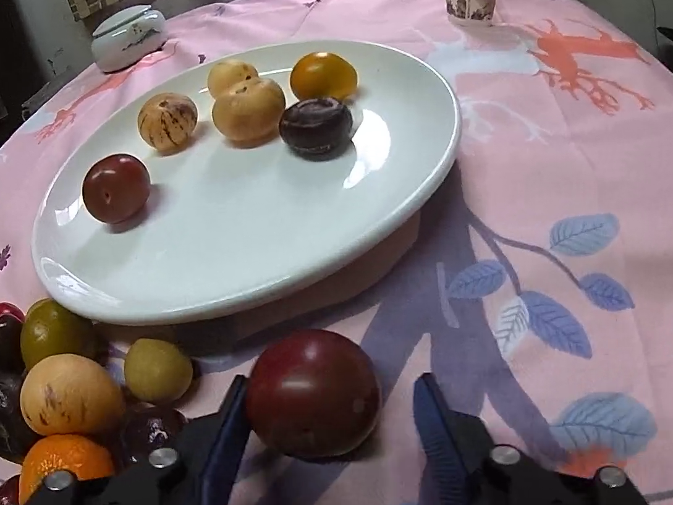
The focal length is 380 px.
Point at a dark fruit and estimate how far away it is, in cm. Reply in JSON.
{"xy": [311, 398], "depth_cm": 10.0}
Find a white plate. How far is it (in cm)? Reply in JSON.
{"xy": [240, 228], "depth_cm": 17.8}
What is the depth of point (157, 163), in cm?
22.8
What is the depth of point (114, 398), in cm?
11.2
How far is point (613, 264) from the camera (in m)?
0.14
